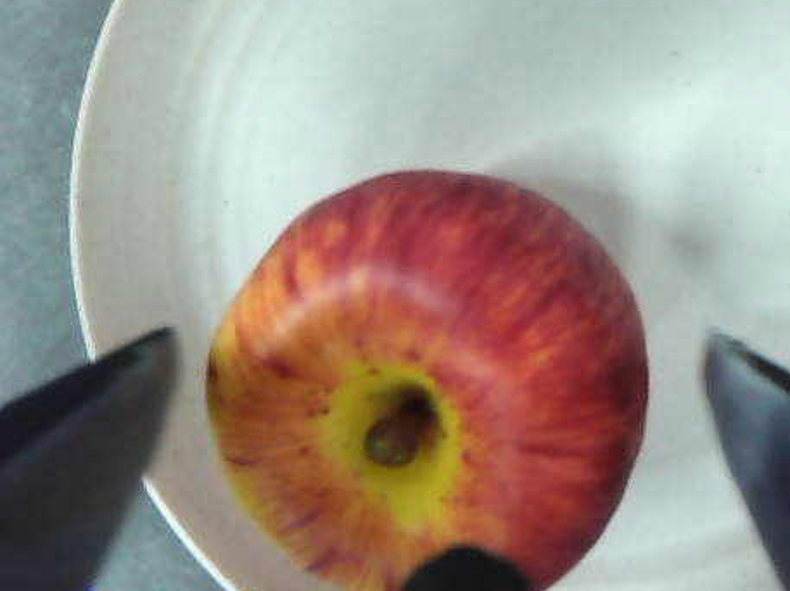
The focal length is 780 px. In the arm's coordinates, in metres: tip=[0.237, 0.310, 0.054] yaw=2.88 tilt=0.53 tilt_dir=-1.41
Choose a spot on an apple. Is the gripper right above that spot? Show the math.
Apple: at (429, 355)
Where the gripper would land: (455, 348)
Error right in the picture: about 0.002 m
Error up in the picture: about 0.001 m
Picture right, in the arm's axes = (cos(yaw), sin(yaw)) = (cos(2.88), sin(2.88)) = (-0.966, 0.259)
Picture up, in the arm's axes = (-sin(yaw), cos(yaw)) = (-0.259, -0.966)
Move = error right * picture right + error up * picture up = 0.002 * (-0.966, 0.259) + 0.001 * (-0.259, -0.966) = (-0.002, 0.000) m
New position = tip + move = (0.237, 0.310) + (-0.002, 0.000) = (0.235, 0.310) m
Length of the move = sqrt((-0.002)^2 + 0.000^2) = 0.002 m
Lined up (within 0.02 m)? 0.002 < 0.02, so yes
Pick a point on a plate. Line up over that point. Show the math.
Plate: at (690, 11)
Where the gripper would land: (455, 348)
Error right in the picture: about 0.042 m
Error up in the picture: about 0.069 m
Picture right, in the arm's axes = (cos(yaw), sin(yaw)) = (cos(2.88), sin(2.88)) = (-0.966, 0.259)
Picture up, in the arm's axes = (-sin(yaw), cos(yaw)) = (-0.259, -0.966)
Move = error right * picture right + error up * picture up = 0.042 * (-0.966, 0.259) + 0.069 * (-0.259, -0.966) = (-0.058, -0.056) m
New position = tip + move = (0.237, 0.310) + (-0.058, -0.056) = (0.179, 0.254) m
Length of the move = sqrt((-0.058)^2 + (-0.056)^2) = 0.081 m
Lined up already (within 0.02 m)? 0.081 >= 0.02, so no
